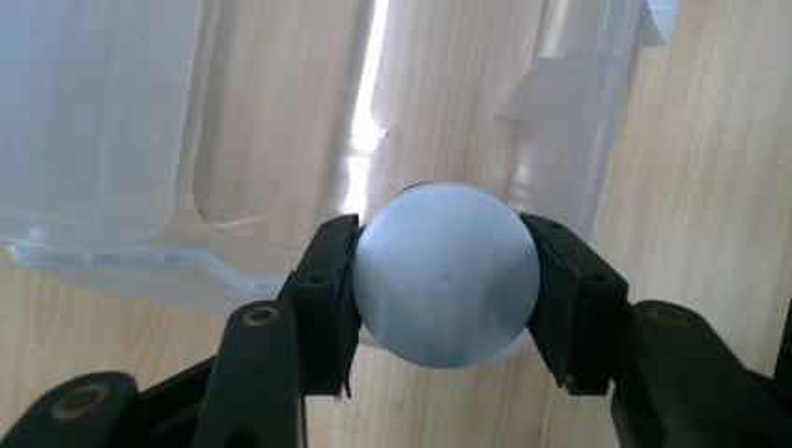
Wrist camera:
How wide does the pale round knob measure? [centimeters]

~4.0 cm

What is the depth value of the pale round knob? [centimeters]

~8.5 cm

